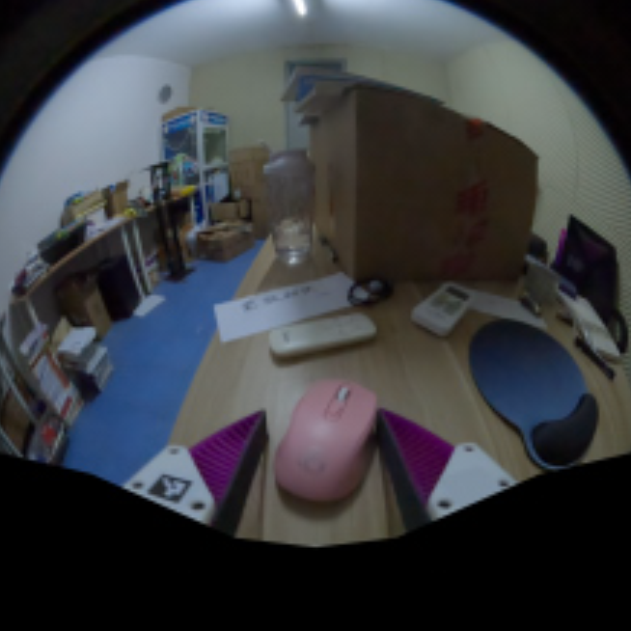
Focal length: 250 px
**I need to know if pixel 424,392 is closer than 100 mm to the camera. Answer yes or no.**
No

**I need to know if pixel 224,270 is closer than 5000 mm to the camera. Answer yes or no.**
Yes

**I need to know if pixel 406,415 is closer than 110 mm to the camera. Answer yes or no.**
No

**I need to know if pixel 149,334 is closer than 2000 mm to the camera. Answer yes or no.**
Yes

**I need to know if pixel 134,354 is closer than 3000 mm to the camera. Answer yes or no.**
Yes

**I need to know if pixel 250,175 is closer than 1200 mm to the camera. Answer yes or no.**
No

